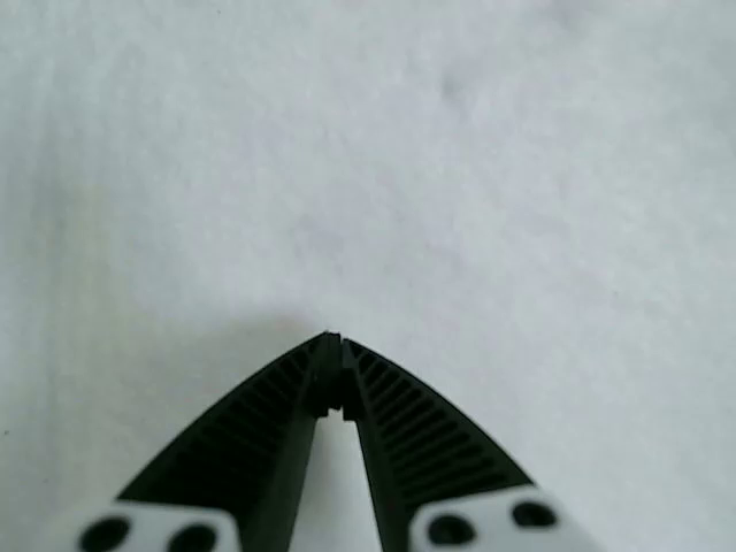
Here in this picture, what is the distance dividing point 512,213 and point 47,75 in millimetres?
150

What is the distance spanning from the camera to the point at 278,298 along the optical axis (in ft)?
0.486

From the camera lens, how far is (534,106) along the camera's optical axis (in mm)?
149

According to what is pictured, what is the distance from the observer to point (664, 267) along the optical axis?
0.141m

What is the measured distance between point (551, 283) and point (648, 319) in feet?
0.087

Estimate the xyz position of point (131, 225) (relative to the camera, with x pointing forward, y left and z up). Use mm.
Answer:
(156, 71, 15)

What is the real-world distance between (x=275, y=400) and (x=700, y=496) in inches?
4.38

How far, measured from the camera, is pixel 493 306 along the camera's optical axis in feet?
0.468

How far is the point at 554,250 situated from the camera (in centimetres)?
14.4

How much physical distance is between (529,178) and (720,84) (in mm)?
59

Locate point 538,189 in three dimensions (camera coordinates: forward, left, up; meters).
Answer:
(0.146, -0.048, 0.024)

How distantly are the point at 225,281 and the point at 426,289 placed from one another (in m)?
0.058

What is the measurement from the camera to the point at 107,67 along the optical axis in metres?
0.163

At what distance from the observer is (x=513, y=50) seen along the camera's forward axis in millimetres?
151

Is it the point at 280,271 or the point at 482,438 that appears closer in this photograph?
the point at 482,438

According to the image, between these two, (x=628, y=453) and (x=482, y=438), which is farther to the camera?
(x=628, y=453)

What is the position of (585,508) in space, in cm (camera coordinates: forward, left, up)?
(13.3, -5.5, -5.9)

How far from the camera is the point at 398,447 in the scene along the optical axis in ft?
0.306

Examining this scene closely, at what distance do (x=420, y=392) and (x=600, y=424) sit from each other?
59mm

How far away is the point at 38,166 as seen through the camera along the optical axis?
0.161m

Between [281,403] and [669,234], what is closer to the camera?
[281,403]
